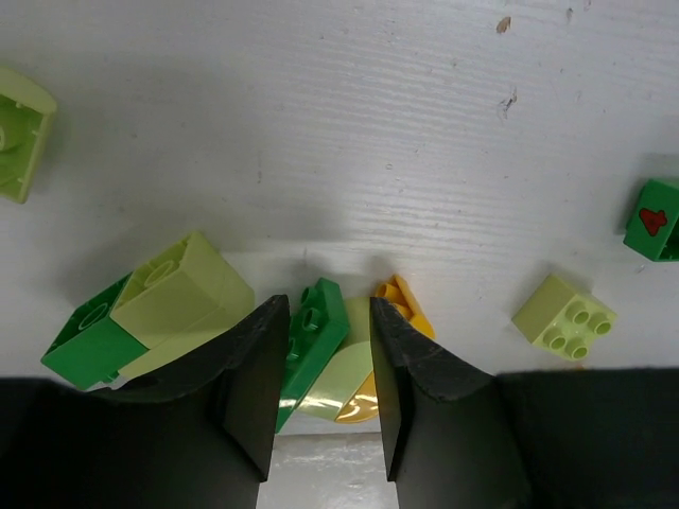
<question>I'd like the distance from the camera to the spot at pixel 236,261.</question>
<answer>I'd say 17.0 centimetres.</answer>
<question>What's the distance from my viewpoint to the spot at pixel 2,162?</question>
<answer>12.0 centimetres or so.</answer>
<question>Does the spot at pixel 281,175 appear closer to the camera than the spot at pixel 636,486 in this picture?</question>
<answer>no</answer>
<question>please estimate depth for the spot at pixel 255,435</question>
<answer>Somewhere near 9.6 centimetres.</answer>
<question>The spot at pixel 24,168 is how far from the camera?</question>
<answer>Around 12.1 centimetres.</answer>
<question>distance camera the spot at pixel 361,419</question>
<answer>The spot at pixel 361,419 sits about 17.9 centimetres away.</answer>
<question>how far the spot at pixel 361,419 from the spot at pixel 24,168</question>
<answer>That's roughly 15.1 centimetres.</answer>
